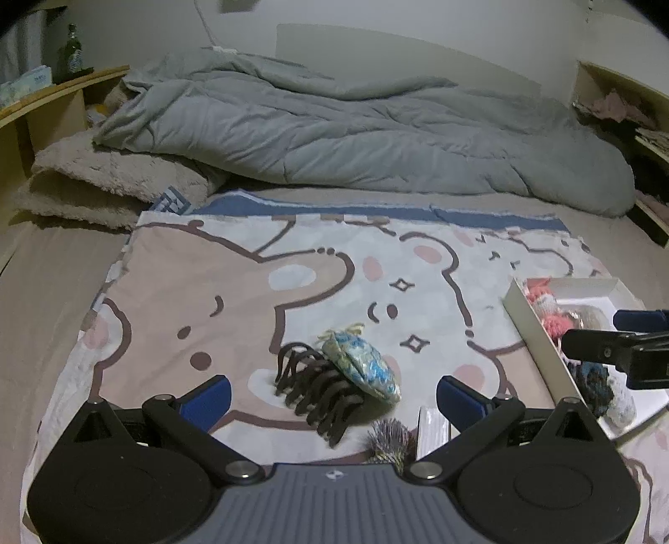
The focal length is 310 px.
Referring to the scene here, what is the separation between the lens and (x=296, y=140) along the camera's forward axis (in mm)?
588

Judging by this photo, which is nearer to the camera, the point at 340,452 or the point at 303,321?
the point at 340,452

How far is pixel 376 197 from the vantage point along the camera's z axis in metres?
0.641

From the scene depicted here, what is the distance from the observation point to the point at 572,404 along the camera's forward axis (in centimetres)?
7.5

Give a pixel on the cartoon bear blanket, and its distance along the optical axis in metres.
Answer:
(234,293), 0.396 metres

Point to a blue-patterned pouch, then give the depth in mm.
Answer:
(364, 362), 252 mm

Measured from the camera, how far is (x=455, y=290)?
16.92 inches

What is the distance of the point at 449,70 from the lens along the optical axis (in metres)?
0.883

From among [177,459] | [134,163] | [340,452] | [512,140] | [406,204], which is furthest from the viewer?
[512,140]

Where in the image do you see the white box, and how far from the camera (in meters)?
(533, 322), 0.353 meters

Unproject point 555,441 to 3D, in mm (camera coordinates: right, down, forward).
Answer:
(57, 35, 60)

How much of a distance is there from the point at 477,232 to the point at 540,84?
1169 mm

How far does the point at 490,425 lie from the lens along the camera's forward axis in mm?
75

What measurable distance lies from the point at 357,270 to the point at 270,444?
0.873ft

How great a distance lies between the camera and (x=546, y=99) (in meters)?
0.822

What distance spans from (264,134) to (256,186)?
132 mm

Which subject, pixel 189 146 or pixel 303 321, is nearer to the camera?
pixel 303 321

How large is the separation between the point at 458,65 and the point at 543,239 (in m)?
0.849

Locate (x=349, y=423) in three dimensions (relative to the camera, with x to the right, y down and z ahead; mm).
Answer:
(13, 102, 259)

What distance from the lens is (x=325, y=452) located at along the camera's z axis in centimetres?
26.1
